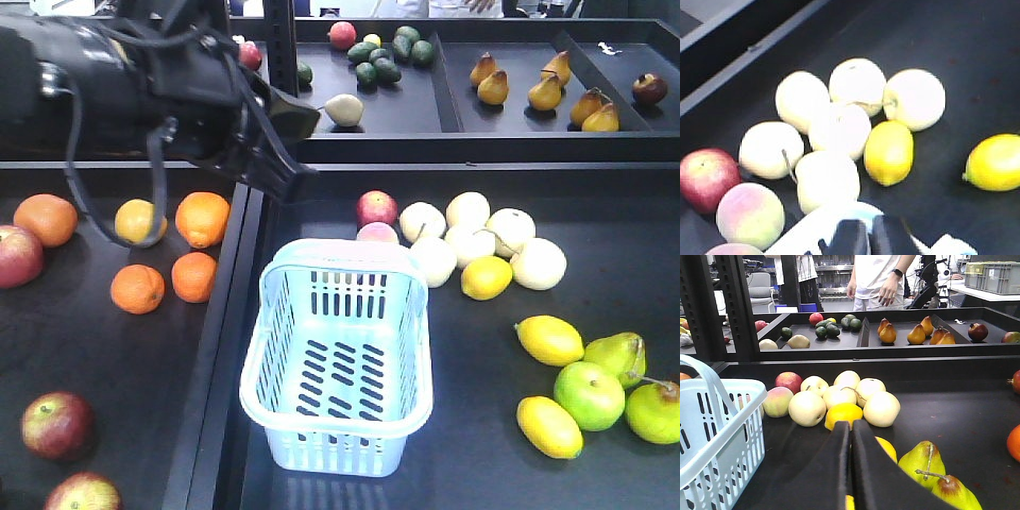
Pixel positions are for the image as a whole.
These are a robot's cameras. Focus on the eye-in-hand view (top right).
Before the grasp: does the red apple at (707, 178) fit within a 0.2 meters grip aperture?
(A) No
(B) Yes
(B)
